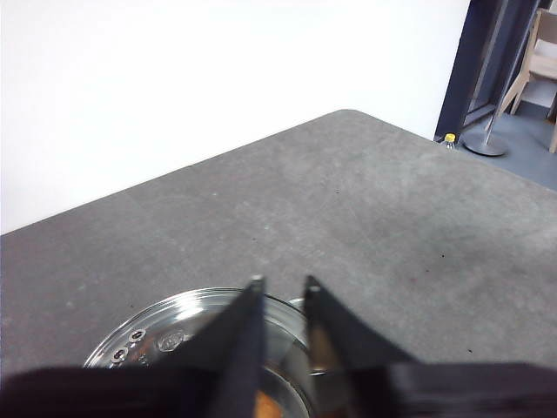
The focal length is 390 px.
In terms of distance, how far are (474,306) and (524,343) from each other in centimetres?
7.8

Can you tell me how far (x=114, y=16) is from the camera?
640 mm

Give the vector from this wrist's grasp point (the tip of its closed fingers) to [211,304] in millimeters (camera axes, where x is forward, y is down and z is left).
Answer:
(280, 72, 77)

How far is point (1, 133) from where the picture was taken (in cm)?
61.0

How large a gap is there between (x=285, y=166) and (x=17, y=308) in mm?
555

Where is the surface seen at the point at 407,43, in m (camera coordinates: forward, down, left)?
(1.214, -0.509, -0.375)

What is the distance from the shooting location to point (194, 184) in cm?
82.6

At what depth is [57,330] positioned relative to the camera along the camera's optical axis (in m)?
0.537

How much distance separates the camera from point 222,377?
7.6 cm

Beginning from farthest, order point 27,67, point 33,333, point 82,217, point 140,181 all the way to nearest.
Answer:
1. point 140,181
2. point 82,217
3. point 27,67
4. point 33,333

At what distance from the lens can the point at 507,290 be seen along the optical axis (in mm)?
619

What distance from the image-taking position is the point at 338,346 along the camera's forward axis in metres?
0.085

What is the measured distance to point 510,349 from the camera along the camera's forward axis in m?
0.534

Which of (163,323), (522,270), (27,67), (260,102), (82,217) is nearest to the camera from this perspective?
(163,323)

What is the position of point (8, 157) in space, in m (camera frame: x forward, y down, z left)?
(0.632, -0.084, 0.441)

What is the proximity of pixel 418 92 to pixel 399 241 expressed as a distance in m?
0.892

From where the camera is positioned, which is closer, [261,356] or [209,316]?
[261,356]

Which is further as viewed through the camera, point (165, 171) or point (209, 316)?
point (165, 171)

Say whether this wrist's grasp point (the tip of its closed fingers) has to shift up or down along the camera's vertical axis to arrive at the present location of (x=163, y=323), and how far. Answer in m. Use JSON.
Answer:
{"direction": "down", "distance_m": 0.086}

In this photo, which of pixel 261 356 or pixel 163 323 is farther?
pixel 163 323

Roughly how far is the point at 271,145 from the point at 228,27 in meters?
0.286

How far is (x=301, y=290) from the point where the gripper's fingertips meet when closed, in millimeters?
486

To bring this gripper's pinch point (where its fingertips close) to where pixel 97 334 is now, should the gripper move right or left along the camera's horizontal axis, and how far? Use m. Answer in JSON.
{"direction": "left", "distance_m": 0.252}

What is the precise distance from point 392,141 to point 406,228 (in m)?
0.345

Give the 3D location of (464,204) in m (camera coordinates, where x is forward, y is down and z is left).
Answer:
(0.797, -0.011, -0.360)

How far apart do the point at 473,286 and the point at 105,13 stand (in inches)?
28.40

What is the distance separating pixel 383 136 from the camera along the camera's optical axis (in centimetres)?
102.5
